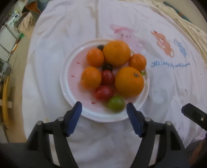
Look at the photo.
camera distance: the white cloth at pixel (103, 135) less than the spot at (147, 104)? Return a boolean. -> True
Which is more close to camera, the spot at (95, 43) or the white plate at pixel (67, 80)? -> That's the white plate at pixel (67, 80).
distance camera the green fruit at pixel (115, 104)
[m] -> 0.140 m from the camera.
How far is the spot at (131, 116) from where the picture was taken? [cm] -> Roughly 9.3 cm.
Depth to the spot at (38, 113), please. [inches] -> The camera is 4.7 in from the spot at (38, 113).
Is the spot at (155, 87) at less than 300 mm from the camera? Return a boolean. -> True
